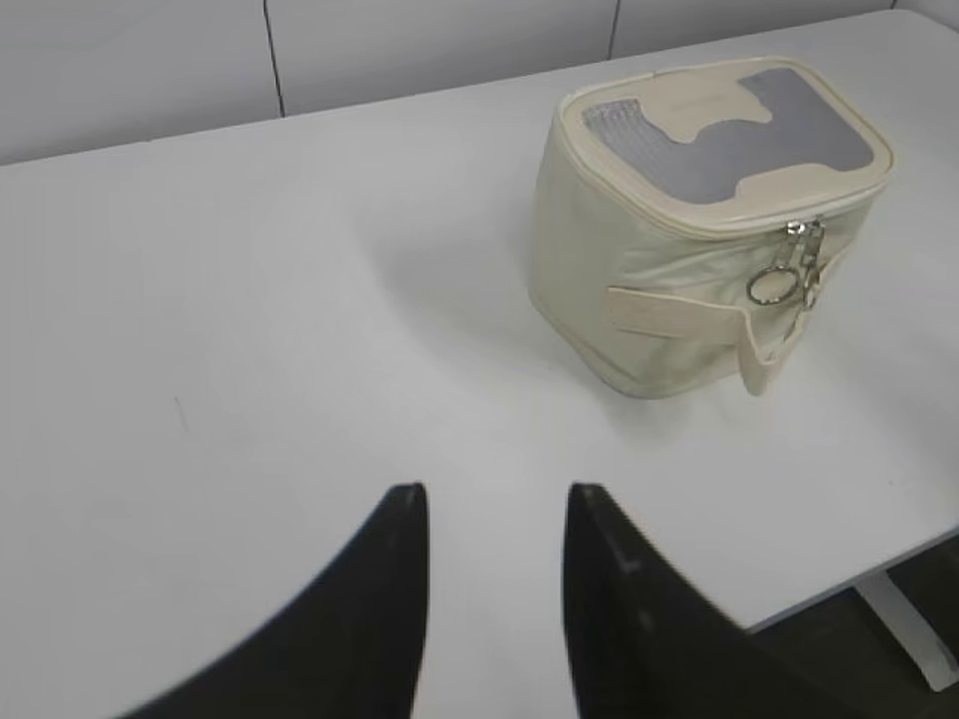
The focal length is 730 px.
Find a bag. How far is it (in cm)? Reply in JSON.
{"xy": [705, 225], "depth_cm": 36.8}
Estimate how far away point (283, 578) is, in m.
0.371
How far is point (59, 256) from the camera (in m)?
0.536
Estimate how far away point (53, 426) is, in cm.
43.1
